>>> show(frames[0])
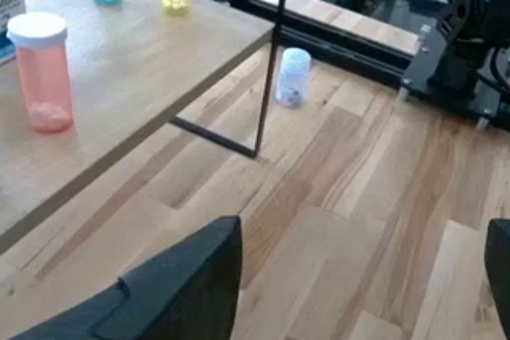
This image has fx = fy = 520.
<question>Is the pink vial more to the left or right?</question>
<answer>left</answer>
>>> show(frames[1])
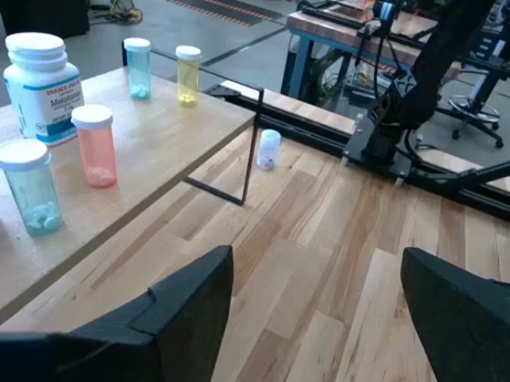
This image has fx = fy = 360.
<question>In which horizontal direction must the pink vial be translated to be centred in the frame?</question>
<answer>right</answer>
